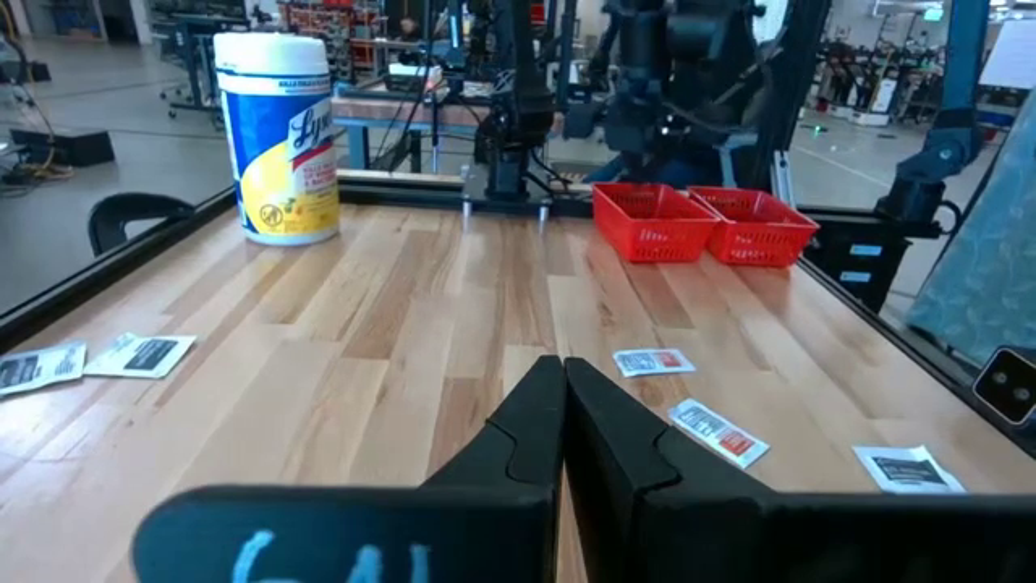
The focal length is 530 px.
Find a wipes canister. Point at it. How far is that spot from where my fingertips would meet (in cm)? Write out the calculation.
Where the fingertips would meet: pixel (570, 389), depth ≈ 11.0 cm
Wipes canister: pixel (271, 65), depth ≈ 50.1 cm
Ahead = object depth − fingertip depth = 50.1 − 11.0 = 39.1 cm
Right of the fingertips ≈ -25.2 cm
Down from the fingertips ≈ -24.2 cm
Distance = √(ahead² + right² + down²) = √(39.1² + (-25.2)² + (-24.2)²) = 52.4 cm
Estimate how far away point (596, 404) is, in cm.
8.3
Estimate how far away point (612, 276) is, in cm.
57.6
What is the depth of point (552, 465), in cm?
6.3
